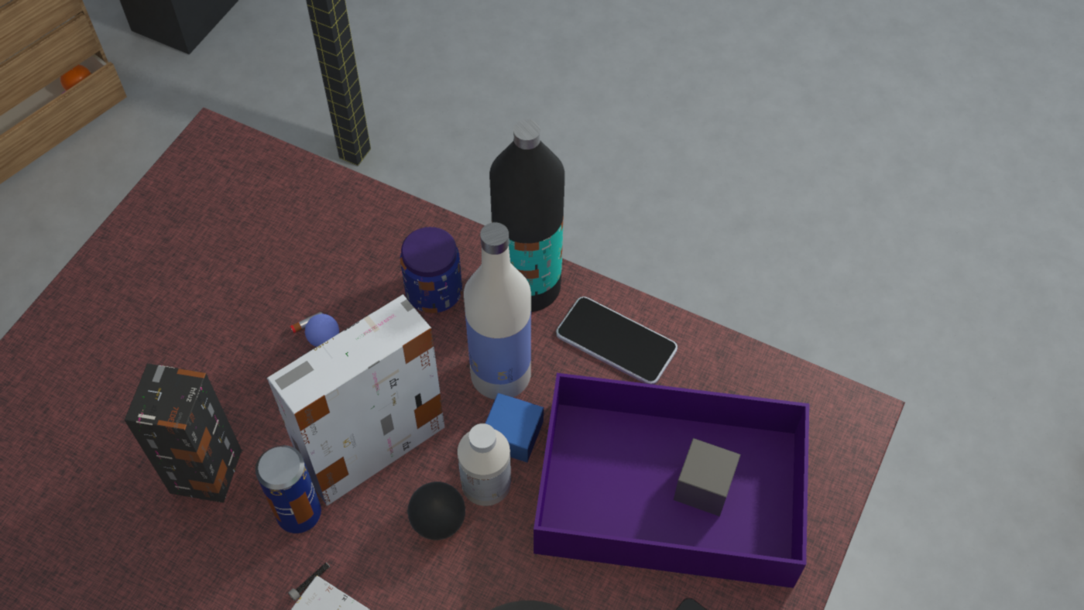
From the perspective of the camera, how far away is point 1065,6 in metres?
3.226

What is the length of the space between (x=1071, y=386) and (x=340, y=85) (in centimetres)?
171.6

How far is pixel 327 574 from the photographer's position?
139.3cm

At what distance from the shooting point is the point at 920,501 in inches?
97.09

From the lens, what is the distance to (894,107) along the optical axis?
303.1 centimetres

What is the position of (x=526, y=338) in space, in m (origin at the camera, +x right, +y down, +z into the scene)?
(-0.019, 0.040, 1.426)

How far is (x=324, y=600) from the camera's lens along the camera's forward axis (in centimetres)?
116.2

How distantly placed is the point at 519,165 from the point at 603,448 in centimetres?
36.4

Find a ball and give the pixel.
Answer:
[436, 510]

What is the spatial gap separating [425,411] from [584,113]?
1714mm

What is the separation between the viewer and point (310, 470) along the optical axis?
1387 millimetres

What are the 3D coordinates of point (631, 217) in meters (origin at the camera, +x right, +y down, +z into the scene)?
(0.209, -0.206, 2.845)

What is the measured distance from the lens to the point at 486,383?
4.879ft

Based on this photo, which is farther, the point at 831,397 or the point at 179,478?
the point at 831,397

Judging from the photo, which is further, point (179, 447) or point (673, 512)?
point (673, 512)

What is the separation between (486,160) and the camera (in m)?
2.933

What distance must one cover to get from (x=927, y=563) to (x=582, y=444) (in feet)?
3.961

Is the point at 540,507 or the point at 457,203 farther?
the point at 457,203

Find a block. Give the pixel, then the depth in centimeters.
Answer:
[706, 477], 139.5 centimeters
